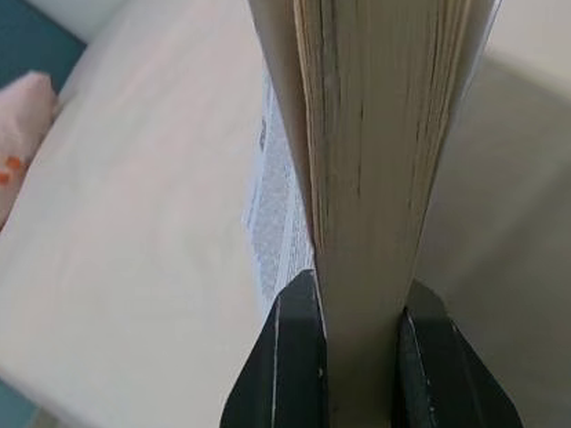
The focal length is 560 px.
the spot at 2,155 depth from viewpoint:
1102 millimeters
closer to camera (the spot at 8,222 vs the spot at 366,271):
the spot at 366,271
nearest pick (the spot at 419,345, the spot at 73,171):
the spot at 419,345
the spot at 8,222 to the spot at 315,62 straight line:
1090 millimeters
